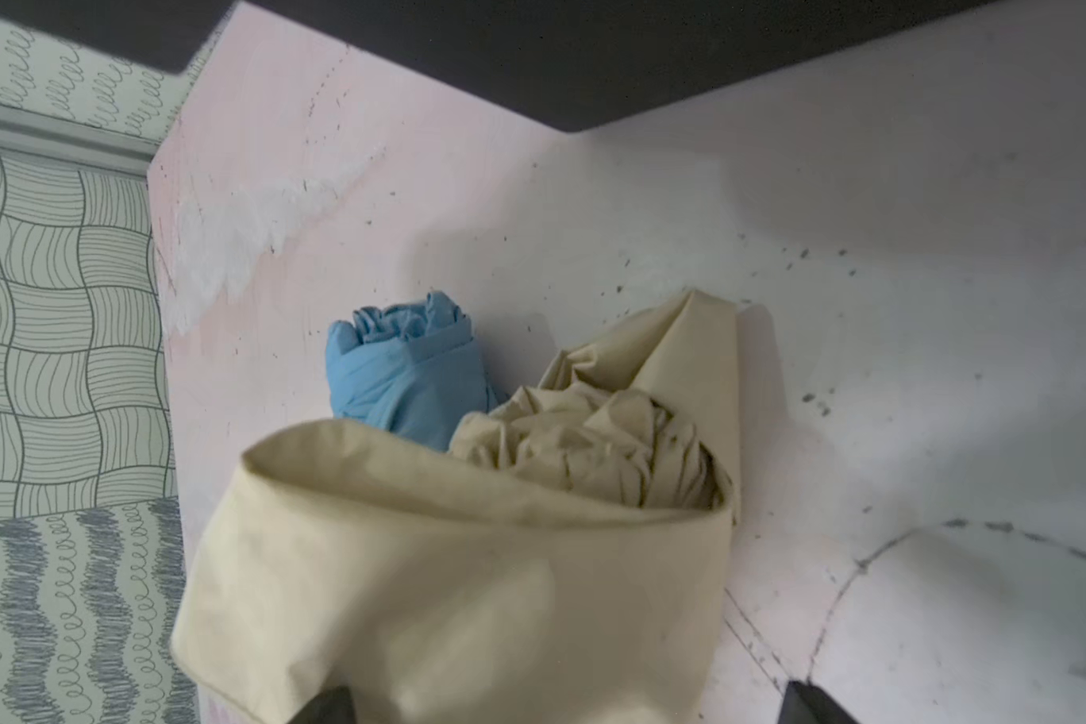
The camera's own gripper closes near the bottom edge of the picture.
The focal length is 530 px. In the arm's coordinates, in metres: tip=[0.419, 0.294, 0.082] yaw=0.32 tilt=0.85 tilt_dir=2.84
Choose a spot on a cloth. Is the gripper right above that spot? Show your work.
Cloth: pixel (406, 374)
Where the gripper would land: (563, 719)
Gap right in the image ≈ -0.075 m
Gap up in the image ≈ 0.061 m
Image right, in the arm's axes = (cos(yaw), sin(yaw)) = (cos(0.32), sin(0.32)) = (0.949, 0.315)
Image up, in the arm's axes = (-sin(yaw), cos(yaw)) = (-0.315, 0.949)
Move = gap right * image right + gap up * image up = -0.075 * (0.949, 0.315) + 0.061 * (-0.315, 0.949) = (-0.090, 0.034) m
Goal = tip + move = (0.419, 0.294) + (-0.090, 0.034) = (0.329, 0.328) m
Length of the move = sqrt((-0.090)^2 + 0.034^2) = 0.096 m
Lined up (within 0.02 m)? 0.096 >= 0.02, so no
